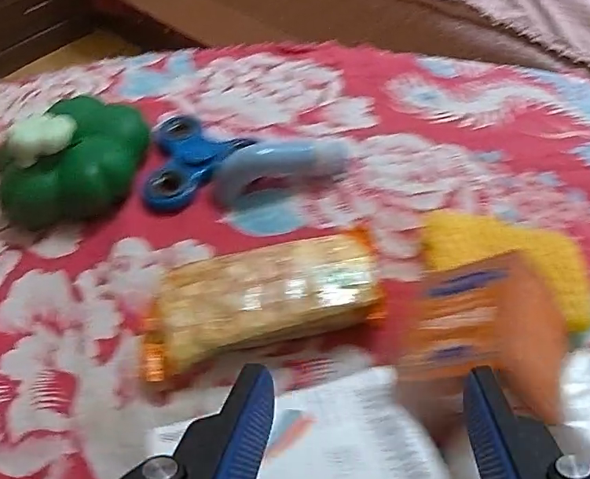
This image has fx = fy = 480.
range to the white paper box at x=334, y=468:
13.9 cm.
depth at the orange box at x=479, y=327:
13.9 cm.
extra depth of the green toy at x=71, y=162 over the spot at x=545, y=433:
14.3 cm.
